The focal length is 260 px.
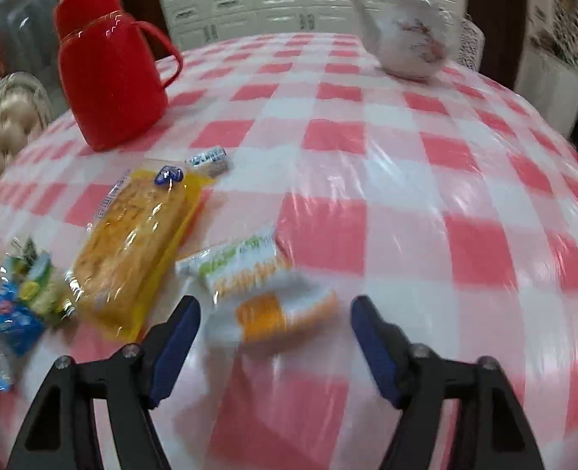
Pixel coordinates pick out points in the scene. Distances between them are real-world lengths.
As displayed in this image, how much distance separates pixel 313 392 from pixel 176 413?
6.7 cm

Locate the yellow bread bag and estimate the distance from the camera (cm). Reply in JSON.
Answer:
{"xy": [133, 240], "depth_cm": 11.8}

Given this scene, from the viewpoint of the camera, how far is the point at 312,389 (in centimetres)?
10.0

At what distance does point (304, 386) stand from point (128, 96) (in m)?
0.323

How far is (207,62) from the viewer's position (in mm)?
444

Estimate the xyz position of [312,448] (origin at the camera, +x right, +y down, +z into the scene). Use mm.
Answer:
(12, 92, 82)

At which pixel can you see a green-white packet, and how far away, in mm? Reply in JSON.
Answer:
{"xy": [238, 261], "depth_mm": 111}

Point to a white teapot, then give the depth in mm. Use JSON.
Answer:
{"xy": [409, 35], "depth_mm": 240}

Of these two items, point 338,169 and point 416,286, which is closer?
point 416,286

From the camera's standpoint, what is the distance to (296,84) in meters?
0.297

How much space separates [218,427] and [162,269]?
0.090m

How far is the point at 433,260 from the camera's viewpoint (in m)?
0.133

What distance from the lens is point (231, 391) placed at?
101 mm

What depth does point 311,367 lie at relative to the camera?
106 mm

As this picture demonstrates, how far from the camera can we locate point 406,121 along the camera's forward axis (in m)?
0.225

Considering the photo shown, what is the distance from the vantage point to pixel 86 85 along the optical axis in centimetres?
18.7

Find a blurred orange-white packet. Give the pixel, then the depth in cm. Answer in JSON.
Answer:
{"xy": [284, 311], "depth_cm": 10.7}

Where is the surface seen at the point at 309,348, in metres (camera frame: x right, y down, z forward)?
(0.010, 0.053, 0.112)

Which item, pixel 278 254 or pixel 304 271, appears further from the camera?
pixel 304 271

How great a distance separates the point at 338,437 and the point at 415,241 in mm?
114

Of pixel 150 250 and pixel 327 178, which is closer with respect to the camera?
pixel 150 250
